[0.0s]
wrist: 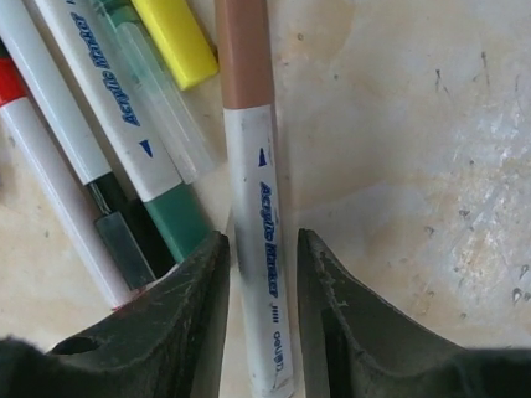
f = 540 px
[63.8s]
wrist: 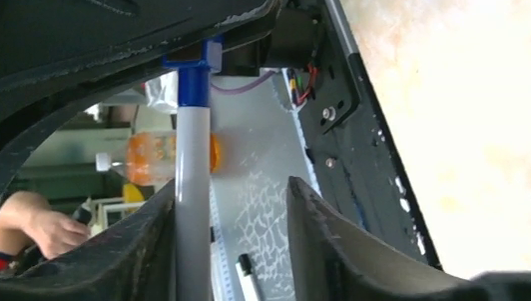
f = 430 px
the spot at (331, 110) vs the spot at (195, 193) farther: spot at (331, 110)
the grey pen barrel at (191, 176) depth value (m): 0.123
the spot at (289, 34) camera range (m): 0.424
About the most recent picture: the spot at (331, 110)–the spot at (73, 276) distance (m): 0.374
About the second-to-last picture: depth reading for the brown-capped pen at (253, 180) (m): 0.143
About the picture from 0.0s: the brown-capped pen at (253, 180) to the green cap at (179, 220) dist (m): 0.025
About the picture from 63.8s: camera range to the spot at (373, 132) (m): 0.385
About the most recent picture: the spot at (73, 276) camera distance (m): 0.069
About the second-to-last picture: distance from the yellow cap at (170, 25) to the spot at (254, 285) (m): 0.074
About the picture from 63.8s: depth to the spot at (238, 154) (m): 0.683
